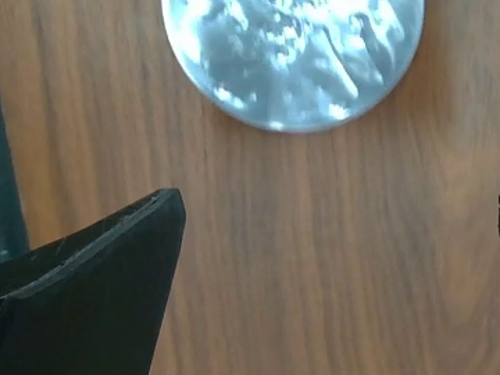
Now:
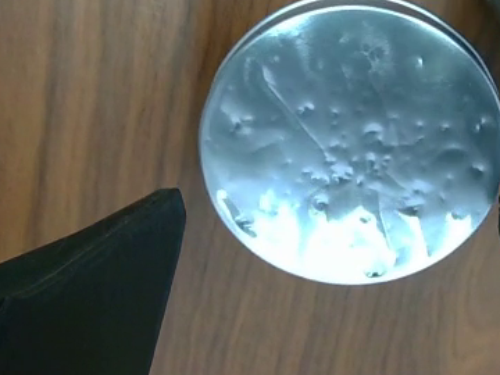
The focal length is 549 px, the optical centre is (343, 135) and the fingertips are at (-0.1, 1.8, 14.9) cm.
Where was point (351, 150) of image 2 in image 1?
out of view
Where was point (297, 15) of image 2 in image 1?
out of view
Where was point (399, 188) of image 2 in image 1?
[340, 20]
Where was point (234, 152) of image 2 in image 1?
[196, 27]
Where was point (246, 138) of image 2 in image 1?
[202, 11]
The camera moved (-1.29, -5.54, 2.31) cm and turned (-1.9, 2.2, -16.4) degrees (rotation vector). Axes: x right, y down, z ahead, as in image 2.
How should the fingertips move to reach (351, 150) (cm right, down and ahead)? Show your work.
Match in image 1: out of view, so can't triangulate
Estimated depth ≈ 14.6 cm
Right of the camera = (x - centre x) * depth / focal length = (351 - 343) * 14.6 / 549 = 0.2 cm
Down from the camera = (y - centre y) * depth / focal length = (150 - 135) * 14.6 / 549 = 0.4 cm
From the fingertips = (right, down, depth) - fingertips = (0.2, 0.4, 14.6) - (-0.1, 1.8, 14.9) = (0.3, -1.4, -0.3) cm
Between the fingers? maybe
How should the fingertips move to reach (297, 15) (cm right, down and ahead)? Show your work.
Match in image 1: out of view, so can't triangulate
Estimated depth ≈ 13.3 cm
Right of the camera = (x - centre x) * depth / focal length = (297 - 343) * 13.3 / 549 = -1.1 cm
Down from the camera = (y - centre y) * depth / focal length = (15 - 135) * 13.3 / 549 = -2.9 cm
From the fingertips = (right, down, depth) - fingertips = (-1.1, -2.9, 13.3) - (-0.1, 1.8, 14.9) = (-1.0, -4.7, -1.6) cm
Between the fingers? no
